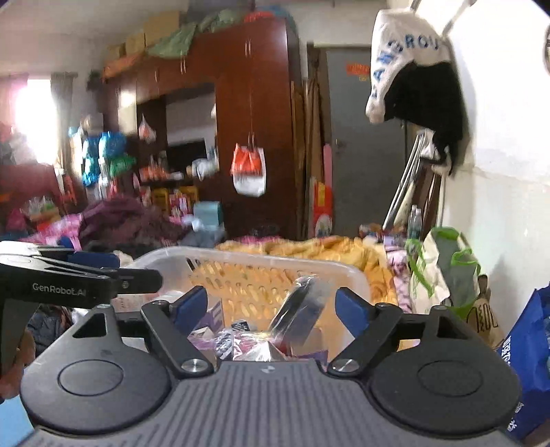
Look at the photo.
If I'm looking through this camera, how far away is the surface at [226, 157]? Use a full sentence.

The z-distance from the camera to the surface at [226, 157] is 2.438 m.

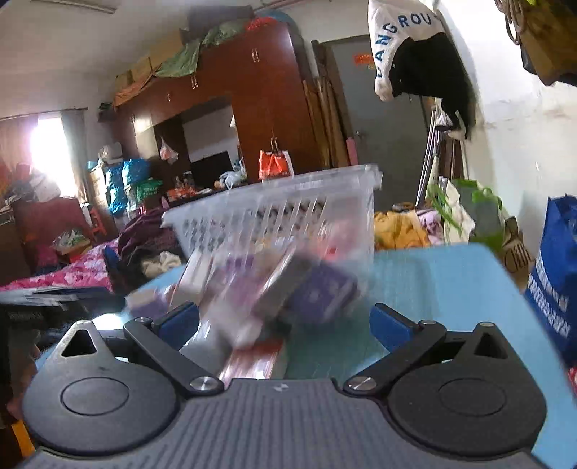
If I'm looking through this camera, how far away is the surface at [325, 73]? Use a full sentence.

The z-distance from the camera to the surface at [325, 73] is 2.482 m.

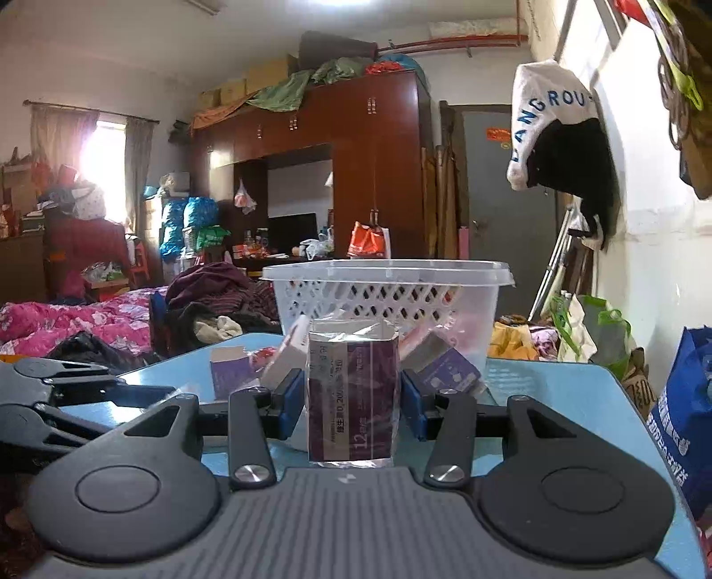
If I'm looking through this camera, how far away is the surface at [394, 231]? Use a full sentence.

The z-distance from the camera to the surface at [394, 231] is 2.541 m.

